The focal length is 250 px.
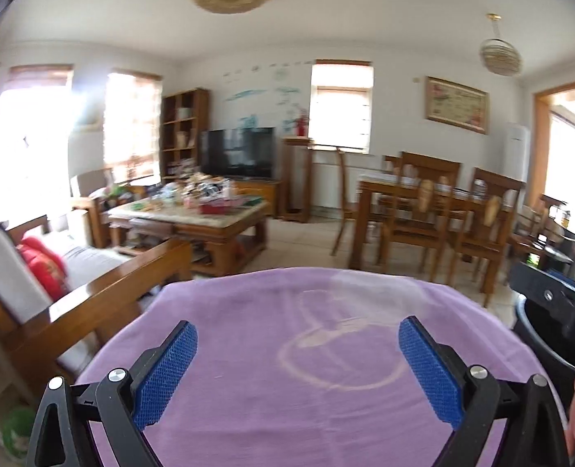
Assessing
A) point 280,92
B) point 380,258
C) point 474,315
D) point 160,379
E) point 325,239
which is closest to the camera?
point 160,379

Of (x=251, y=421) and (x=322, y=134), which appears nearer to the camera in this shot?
(x=251, y=421)

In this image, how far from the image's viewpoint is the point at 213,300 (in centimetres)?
36.8

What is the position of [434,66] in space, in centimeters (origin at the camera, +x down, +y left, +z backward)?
(-249.2, -208.0, -262.1)

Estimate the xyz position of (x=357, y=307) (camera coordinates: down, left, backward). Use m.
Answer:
(0.112, -0.106, -0.363)

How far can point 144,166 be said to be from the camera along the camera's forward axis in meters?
3.64

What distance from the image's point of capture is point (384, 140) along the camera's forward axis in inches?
127.28

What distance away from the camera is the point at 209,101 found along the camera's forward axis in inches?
149.42

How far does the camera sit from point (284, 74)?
10.987ft

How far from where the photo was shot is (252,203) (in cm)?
221.1

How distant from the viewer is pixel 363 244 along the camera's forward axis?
2.09m

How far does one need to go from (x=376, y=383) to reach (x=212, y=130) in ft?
14.36

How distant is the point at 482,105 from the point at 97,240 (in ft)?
17.50

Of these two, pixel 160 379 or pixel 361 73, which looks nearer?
pixel 160 379

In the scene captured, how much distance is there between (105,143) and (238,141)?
2052 millimetres

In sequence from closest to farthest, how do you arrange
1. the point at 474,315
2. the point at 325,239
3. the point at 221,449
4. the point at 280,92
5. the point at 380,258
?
the point at 221,449 → the point at 474,315 → the point at 380,258 → the point at 325,239 → the point at 280,92

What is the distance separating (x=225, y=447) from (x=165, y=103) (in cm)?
484.0

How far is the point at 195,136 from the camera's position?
3699 mm

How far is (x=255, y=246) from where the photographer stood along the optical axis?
7.541 ft

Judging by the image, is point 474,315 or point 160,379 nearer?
point 160,379

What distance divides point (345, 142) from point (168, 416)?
3.74 meters

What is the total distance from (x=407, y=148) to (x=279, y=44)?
254.8 centimetres

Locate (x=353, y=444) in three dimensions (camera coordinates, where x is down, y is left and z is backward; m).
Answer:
(0.180, -0.055, -0.156)
